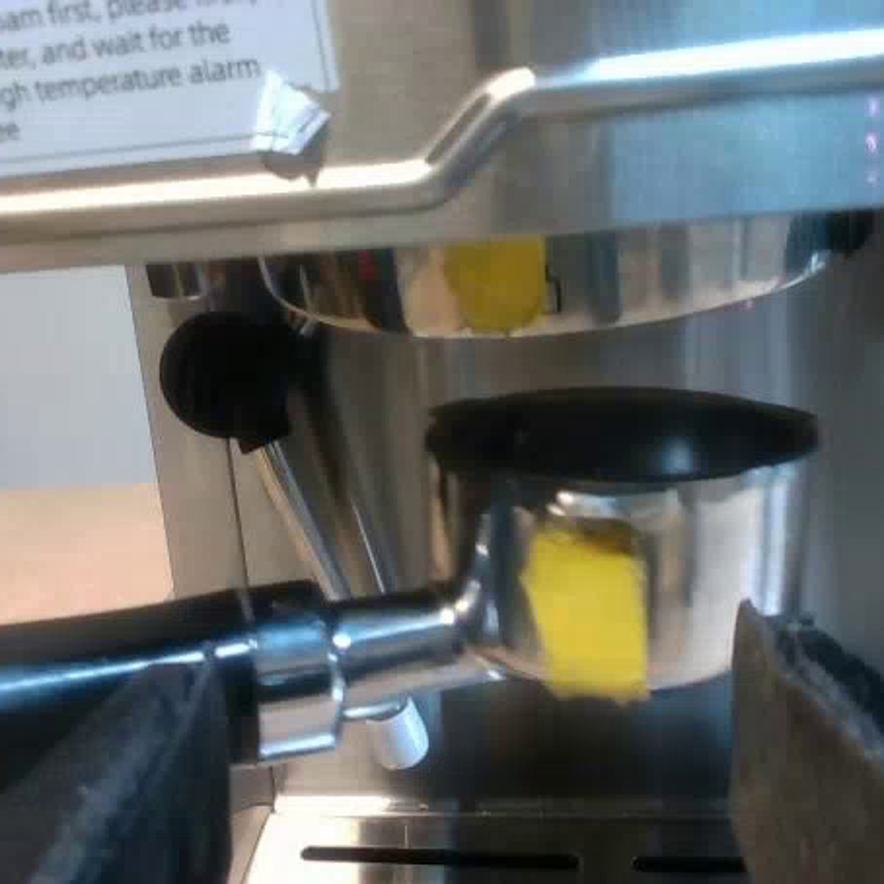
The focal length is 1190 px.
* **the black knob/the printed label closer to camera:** the printed label
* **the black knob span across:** 2.7 centimetres
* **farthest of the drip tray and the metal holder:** the drip tray
